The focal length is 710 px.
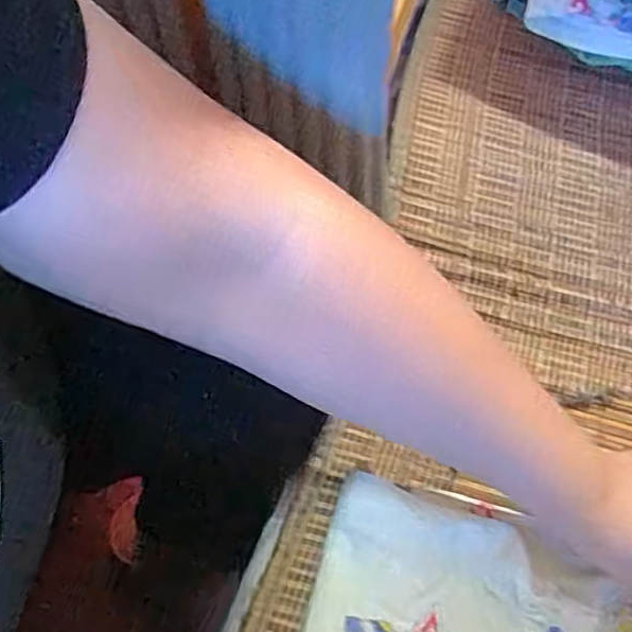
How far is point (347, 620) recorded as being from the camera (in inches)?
14.47

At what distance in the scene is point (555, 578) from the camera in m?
0.370

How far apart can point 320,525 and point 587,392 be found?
0.592 feet

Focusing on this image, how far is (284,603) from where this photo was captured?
37.8cm

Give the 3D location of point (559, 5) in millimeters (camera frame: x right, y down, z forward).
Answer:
(166, -211, 467)

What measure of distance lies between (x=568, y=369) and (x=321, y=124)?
0.733 feet

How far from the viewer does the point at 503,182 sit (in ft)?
1.531

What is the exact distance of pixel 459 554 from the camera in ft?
1.228

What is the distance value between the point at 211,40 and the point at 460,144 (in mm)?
234

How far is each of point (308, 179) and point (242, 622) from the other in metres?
0.242

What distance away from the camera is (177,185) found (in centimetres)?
22.9

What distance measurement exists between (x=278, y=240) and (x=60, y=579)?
16.39 inches

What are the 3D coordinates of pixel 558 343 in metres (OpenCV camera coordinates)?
(0.154, 0.017, 0.434)

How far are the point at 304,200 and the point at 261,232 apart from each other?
0.022m

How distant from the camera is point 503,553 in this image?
37.2 centimetres

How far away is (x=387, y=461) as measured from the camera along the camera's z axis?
1.342 ft

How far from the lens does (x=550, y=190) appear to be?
46.8 cm

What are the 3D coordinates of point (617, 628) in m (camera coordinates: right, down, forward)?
(0.164, 0.169, 0.372)
